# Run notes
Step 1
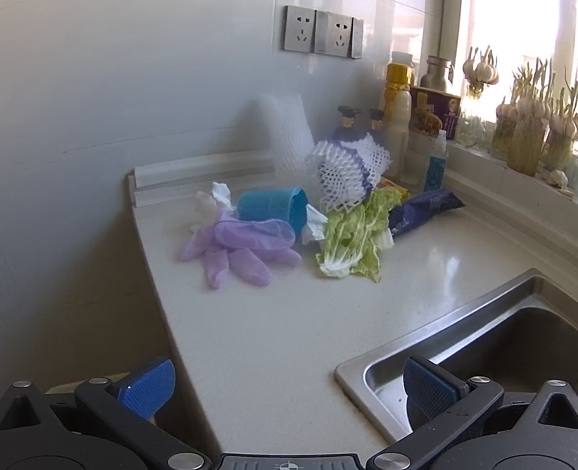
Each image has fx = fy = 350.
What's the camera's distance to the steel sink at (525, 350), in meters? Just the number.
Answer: 0.399
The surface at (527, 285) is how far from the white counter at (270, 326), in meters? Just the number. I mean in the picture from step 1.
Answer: 0.360
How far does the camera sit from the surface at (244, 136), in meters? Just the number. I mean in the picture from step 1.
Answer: 0.614
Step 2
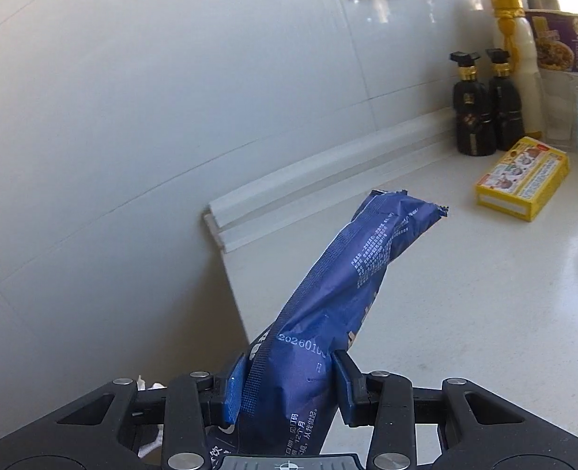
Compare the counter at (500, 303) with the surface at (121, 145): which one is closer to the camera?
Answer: counter at (500, 303)
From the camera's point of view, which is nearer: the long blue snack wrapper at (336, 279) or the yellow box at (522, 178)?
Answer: long blue snack wrapper
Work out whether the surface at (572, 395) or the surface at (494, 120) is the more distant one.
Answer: surface at (494, 120)
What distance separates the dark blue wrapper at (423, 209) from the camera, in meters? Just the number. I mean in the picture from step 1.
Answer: 0.530
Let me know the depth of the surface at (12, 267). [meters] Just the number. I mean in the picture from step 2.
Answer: 0.369
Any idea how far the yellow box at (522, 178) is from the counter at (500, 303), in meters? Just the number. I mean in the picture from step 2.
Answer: 0.174
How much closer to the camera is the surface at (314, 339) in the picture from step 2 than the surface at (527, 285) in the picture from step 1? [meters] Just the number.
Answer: 0.292
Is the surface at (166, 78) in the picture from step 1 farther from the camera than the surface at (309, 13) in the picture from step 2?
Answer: yes
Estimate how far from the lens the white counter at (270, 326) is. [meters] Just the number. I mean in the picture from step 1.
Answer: 0.310
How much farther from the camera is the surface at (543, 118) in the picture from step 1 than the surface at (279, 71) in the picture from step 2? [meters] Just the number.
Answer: 0.076
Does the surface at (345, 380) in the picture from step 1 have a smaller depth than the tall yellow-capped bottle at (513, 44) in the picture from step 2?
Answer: yes
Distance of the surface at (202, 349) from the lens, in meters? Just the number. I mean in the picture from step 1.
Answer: 0.280
